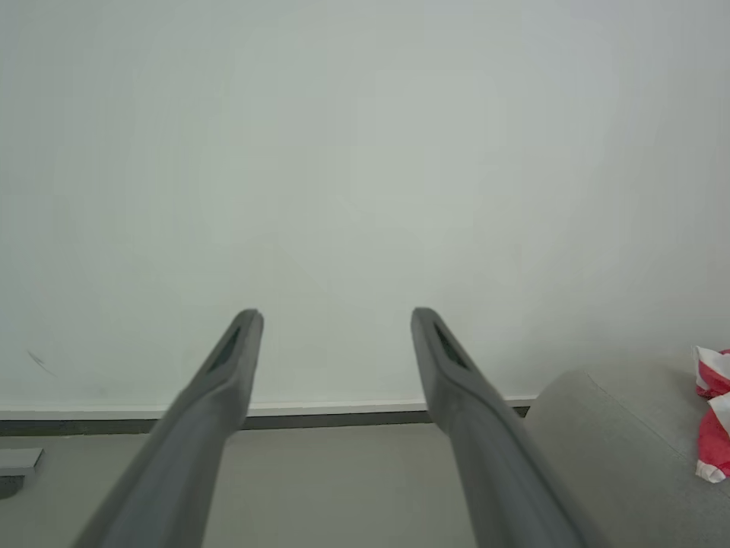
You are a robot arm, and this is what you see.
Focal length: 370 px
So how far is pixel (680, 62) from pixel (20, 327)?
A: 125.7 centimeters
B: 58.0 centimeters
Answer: A
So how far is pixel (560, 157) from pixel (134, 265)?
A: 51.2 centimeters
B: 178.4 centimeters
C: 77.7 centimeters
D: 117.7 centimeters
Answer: C
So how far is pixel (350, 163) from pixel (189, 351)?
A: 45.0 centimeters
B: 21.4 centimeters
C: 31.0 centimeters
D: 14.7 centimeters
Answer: A
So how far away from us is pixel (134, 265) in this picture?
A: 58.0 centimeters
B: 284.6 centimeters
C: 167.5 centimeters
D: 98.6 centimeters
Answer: A
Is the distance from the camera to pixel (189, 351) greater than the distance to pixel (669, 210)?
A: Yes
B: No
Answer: B
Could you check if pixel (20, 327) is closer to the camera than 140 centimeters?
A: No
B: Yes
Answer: B
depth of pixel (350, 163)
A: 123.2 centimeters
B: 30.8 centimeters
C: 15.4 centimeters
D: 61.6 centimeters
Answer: D
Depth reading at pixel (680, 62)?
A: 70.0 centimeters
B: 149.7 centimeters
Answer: A
